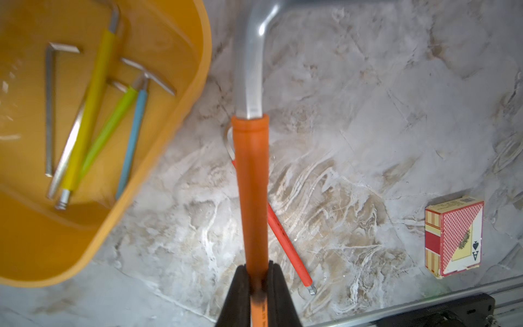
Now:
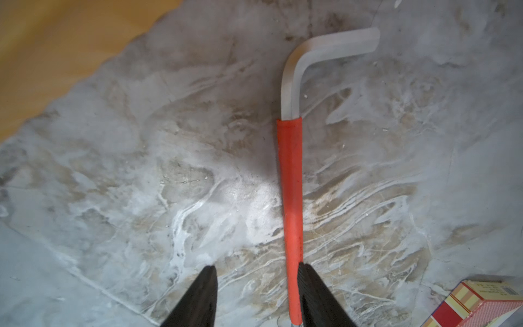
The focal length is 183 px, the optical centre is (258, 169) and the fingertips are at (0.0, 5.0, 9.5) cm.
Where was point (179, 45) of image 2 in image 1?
[178, 150]
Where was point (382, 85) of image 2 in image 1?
[277, 121]
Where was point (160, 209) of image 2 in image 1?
[192, 233]
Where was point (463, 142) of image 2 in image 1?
[343, 125]
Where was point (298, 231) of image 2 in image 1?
[274, 217]
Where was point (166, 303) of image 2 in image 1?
[215, 301]
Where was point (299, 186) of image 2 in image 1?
[264, 185]
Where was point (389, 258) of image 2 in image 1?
[351, 212]
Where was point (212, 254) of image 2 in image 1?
[231, 252]
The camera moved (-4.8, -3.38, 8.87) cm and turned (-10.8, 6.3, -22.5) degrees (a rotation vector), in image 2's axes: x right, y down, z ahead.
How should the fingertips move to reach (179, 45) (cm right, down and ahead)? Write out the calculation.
Match in image 1: (178, 150)
Lens distortion: small, but non-square pixels can throw off triangulation
Depth by eye ≈ 8.7 cm
Right of the camera ≈ -3.8 cm
Down from the camera ≈ -5.5 cm
Offset = (right, down, depth) - fingertips = (-3.8, -5.5, 8.7) - (0.0, 5.0, 9.5) = (-3.8, -10.5, -0.8) cm
Between the fingers? no
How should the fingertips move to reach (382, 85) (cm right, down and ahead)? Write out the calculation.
Match in image 1: (277, 121)
Lens distortion: small
Corrected for the turn = (277, 121) rotated by (10.8, -6.3, 22.5) degrees = (283, 91)
Parallax in x = 283 - 382 = -99 px
Pixels from centre = 283 - 258 = 25 px
Depth = (focal length × move right - pixels from centre × move ahead) / parallax = (183 × (-4.8) - 25 × 8.87) / (-99) = (-878.4 - 221.75) / (-99) = -1100.15 / (-99) = 11.1 cm
Right of the camera ≈ 7.5 cm
Down from the camera ≈ -4.7 cm
Offset = (right, down, depth) - fingertips = (7.5, -4.7, 11.1) - (0.0, 5.0, 9.5) = (7.5, -9.7, 1.6) cm
Between the fingers? no
